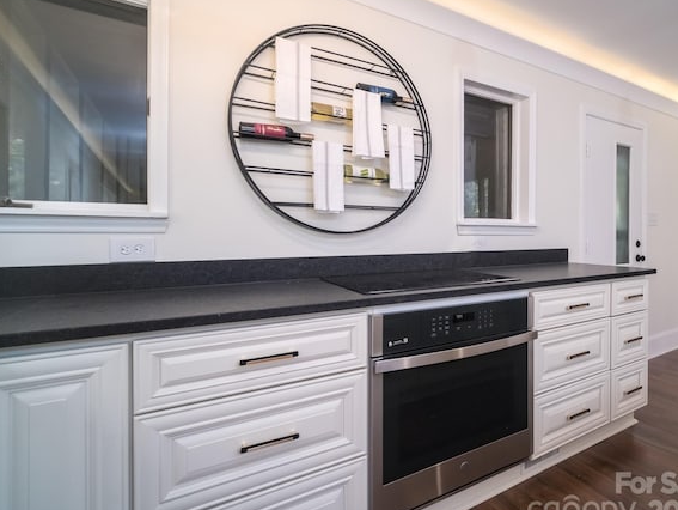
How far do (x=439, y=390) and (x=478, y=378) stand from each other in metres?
0.20

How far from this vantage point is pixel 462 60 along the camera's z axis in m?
1.99

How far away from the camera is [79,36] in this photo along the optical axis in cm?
135

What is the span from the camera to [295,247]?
5.29 ft

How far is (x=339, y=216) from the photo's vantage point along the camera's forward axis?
66.4 inches

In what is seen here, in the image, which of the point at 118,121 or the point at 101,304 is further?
the point at 118,121

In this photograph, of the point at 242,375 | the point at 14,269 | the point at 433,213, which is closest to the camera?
the point at 242,375

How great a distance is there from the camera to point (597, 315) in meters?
1.74

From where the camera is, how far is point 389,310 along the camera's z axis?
1.21m

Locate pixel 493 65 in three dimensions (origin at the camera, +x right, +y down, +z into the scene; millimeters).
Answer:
(944, -1154, 2100)

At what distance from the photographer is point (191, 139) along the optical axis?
55.9 inches

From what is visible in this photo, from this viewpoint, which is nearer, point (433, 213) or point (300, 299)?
point (300, 299)

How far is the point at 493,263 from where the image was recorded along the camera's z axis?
2.08 metres

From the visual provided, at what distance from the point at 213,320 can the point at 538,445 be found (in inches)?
61.2

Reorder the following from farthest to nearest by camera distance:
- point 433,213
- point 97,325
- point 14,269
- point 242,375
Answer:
point 433,213
point 14,269
point 242,375
point 97,325

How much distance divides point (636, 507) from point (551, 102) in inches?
91.1

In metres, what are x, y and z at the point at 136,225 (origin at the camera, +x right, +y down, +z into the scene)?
(-0.74, -0.11, 1.35)

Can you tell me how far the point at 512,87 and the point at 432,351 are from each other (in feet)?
5.98

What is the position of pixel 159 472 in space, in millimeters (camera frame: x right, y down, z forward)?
(-461, 561, 937)

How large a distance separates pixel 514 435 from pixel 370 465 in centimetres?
72

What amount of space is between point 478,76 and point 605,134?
4.60ft

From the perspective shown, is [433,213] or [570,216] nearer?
[433,213]

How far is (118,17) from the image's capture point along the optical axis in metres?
1.40
